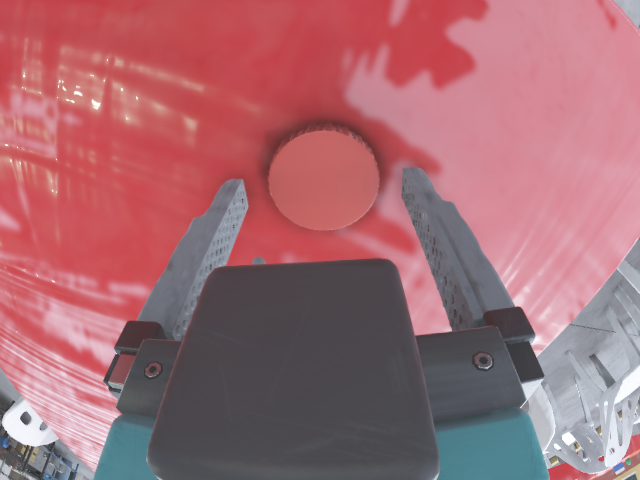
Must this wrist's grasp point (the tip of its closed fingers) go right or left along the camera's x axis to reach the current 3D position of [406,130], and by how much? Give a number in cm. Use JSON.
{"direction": "right", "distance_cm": 4.4}

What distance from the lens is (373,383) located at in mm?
33

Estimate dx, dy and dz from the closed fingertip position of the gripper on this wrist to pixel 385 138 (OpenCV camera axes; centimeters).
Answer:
(3.3, -2.7, 0.0)

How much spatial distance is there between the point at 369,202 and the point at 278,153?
2.14 inches

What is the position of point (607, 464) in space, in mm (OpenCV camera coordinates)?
(1606, 1254, 1011)

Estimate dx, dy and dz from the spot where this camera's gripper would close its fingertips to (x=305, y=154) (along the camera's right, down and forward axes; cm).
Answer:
(-0.9, -1.5, -0.8)

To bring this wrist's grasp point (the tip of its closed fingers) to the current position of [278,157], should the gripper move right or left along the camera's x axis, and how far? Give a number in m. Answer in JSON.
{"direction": "left", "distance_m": 0.022}

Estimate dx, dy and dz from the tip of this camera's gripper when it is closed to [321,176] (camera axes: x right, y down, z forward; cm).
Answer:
(-0.1, -0.5, -0.2)

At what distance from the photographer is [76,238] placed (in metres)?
0.206

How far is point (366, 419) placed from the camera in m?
0.029

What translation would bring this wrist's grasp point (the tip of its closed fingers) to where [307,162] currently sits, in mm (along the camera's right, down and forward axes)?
(-8, -11, -6)

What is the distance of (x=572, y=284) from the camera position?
0.754 feet

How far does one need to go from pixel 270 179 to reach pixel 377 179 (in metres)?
0.055

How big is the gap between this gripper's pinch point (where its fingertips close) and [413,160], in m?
0.053

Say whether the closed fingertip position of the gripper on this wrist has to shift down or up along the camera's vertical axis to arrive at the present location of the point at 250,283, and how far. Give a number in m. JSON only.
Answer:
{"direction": "down", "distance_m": 0.034}

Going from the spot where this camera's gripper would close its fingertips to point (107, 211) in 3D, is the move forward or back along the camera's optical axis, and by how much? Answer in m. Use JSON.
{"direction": "forward", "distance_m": 0.026}

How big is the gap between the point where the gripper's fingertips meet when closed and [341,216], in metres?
0.021

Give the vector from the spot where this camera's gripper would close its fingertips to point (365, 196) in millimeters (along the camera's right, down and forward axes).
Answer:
(22, 4, 5)

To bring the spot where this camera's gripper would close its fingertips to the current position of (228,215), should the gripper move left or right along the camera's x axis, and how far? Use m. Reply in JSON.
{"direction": "left", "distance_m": 0.041}

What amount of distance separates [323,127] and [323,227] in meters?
0.055
